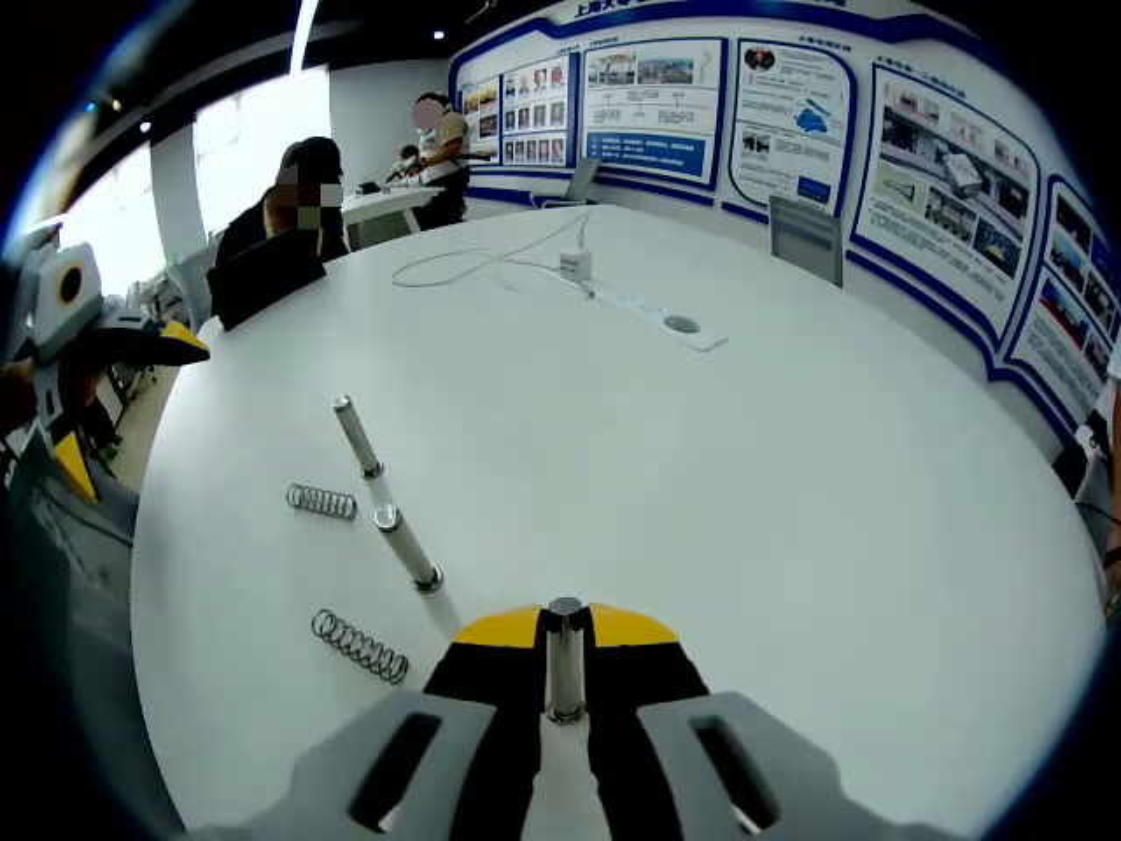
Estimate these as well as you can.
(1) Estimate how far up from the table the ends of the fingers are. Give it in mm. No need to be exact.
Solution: 40 millimetres
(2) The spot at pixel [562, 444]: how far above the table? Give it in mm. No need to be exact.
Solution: 0 millimetres
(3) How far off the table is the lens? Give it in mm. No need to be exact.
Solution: 171 millimetres
